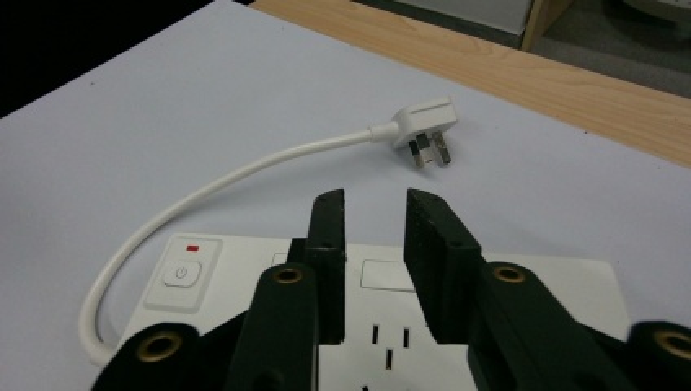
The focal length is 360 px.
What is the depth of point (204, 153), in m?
0.260
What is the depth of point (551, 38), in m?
1.287
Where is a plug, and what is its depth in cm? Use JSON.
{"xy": [422, 119], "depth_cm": 20.6}
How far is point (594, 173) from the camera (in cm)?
20.9
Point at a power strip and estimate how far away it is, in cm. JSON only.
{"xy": [390, 357], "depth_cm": 14.0}
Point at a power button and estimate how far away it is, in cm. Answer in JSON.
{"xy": [183, 272], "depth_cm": 17.2}
